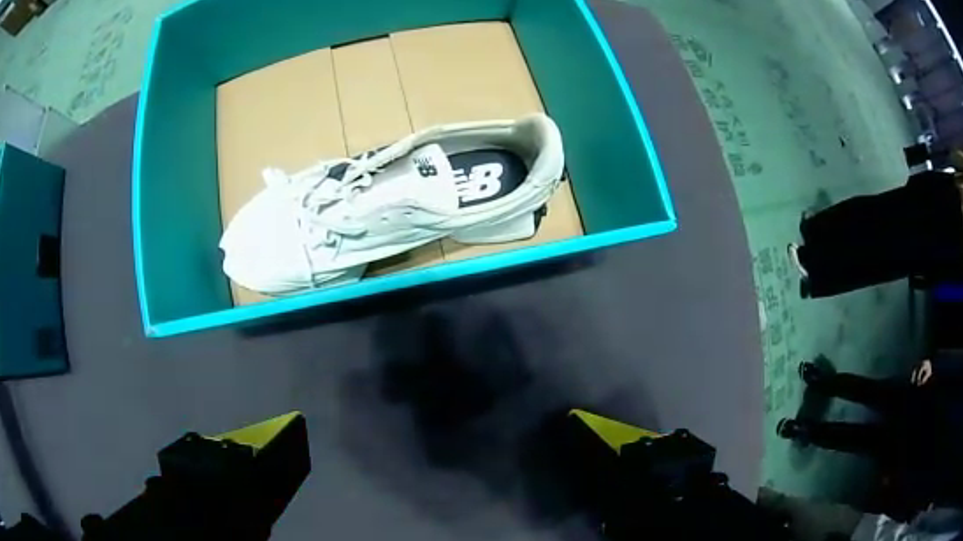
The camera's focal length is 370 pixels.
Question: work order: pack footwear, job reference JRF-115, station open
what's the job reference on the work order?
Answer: it's JRF-115

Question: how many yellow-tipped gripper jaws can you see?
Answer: there are two yellow-tipped gripper jaws.

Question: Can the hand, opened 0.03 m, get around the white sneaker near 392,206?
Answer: No.

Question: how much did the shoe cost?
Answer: i can't tell what the shoe cost from a photo.

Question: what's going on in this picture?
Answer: a white new balance shoe sits in an open teal box on a dark round-edged table, with two gripper jaws in front and people standing off to the right.

